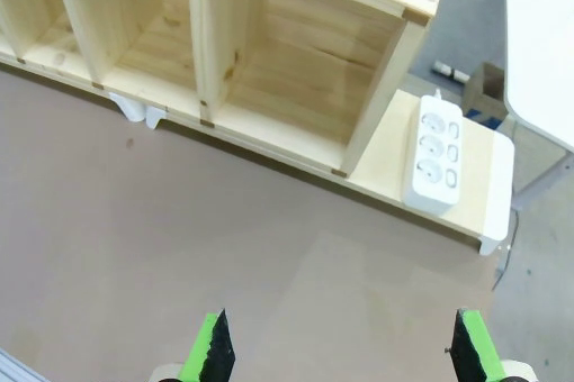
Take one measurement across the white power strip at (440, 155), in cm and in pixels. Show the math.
Physical size ≈ 7.6 cm
Edge pixels: (407, 153), (460, 157)
Size in the image = √((460 - 407)² + (157 - 153)²) = 53 px
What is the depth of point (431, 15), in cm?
28.5
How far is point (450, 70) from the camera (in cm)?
202.2
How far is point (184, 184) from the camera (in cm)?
54.7
